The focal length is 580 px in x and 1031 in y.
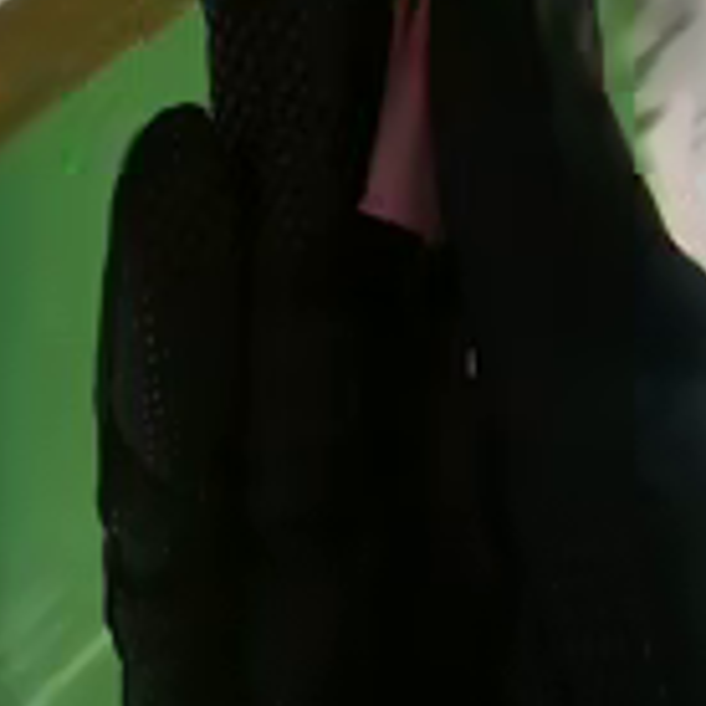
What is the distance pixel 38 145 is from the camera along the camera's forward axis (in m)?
0.414

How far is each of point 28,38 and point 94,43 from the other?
0.057 metres

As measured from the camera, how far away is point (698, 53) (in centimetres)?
277.4

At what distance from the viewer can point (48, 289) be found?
1.439 feet

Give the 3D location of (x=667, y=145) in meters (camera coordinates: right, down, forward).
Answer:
(1.610, -0.596, 2.874)

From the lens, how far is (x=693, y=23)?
9.043 ft

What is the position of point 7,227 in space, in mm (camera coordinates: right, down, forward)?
(-238, -48, 419)

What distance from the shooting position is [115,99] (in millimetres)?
432

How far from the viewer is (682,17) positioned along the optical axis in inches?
108.90

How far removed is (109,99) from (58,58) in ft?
0.269

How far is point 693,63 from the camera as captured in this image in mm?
2784

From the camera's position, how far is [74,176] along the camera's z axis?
0.430 m

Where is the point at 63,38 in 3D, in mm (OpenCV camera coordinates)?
(-158, -97, 335)

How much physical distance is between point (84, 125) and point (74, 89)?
0.105 ft

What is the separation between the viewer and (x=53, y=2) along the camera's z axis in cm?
30.2

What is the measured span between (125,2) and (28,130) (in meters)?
0.094
